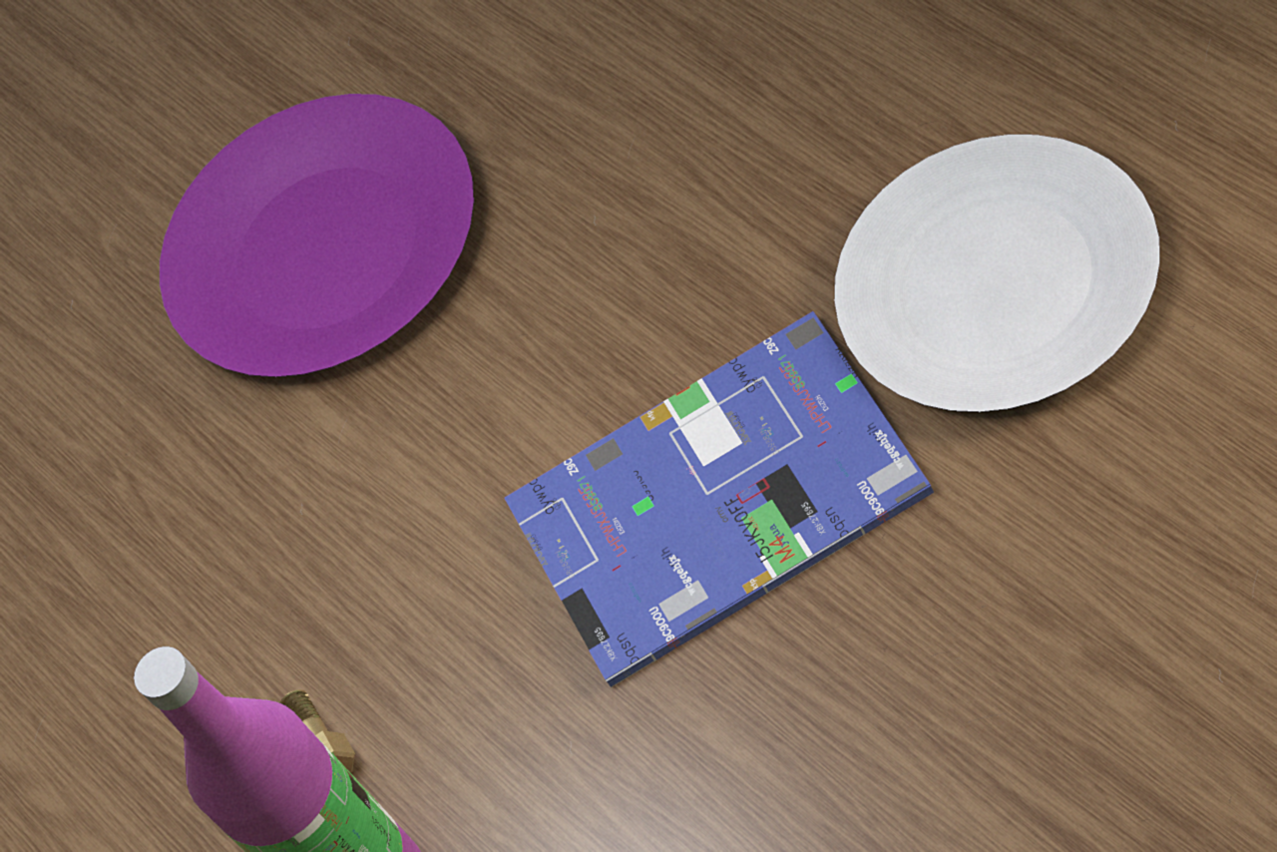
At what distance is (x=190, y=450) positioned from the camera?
2.091 metres

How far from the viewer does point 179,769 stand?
195.7 centimetres

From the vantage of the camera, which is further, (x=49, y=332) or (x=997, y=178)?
(x=49, y=332)

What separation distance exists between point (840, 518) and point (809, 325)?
5.89 inches

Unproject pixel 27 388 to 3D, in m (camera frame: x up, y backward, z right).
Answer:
(0.027, -2.167, -0.441)

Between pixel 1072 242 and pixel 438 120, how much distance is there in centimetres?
47.8

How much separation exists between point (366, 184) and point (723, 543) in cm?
43.6

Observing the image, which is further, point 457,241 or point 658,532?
point 457,241

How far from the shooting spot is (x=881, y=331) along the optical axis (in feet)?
6.394

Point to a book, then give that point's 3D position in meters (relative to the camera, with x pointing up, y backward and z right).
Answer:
(715,498), at (-0.046, -1.924, 0.050)

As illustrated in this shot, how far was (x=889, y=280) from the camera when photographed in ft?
6.468

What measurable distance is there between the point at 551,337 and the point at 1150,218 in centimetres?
41.2

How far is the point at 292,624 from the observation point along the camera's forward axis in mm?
1989

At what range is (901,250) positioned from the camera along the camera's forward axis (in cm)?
198.1

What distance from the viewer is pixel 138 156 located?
225.2 cm

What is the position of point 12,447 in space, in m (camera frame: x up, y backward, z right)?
(-0.015, -2.143, -0.447)

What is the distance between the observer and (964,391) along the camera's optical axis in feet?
6.245
